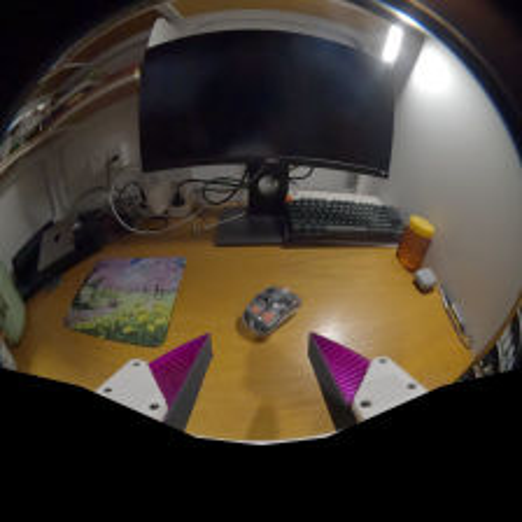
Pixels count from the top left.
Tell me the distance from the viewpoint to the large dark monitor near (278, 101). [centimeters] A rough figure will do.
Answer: 29 cm.
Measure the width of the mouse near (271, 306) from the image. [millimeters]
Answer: 56 mm.
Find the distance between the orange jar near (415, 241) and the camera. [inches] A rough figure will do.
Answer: 15 in.
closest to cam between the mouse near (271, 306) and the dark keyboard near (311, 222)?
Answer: The mouse.
